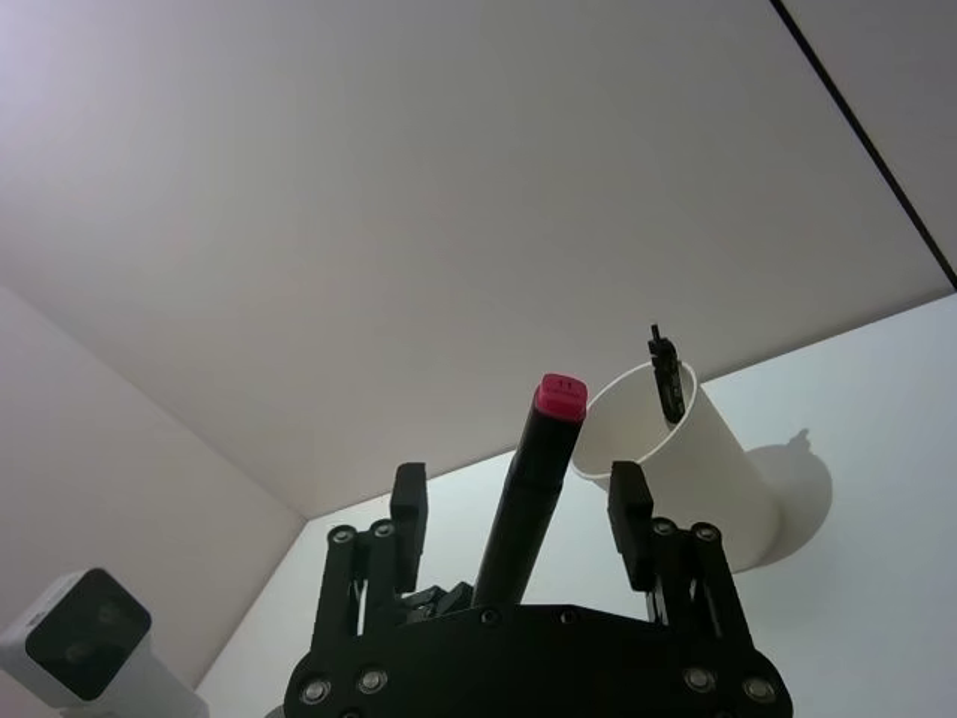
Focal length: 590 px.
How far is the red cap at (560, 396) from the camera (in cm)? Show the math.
True span ≈ 1.3 cm
Opposite edges: (535, 392), (587, 402)
Span in the image = √((587 − 535)² + (402 − 392)²) = 53 px
Depth = focal length × true span / span in the image = 590 × 1.3 / 53 = 14.5 cm
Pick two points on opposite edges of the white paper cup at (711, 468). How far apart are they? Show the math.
True span ≈ 12.6 cm
Opposite edges: (595, 396), (778, 510)
Span in the image = √((778 − 595)² + (510 − 396)²) = 216 px
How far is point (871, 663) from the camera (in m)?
0.27
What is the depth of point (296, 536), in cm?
101.5
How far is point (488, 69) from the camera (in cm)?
39.7
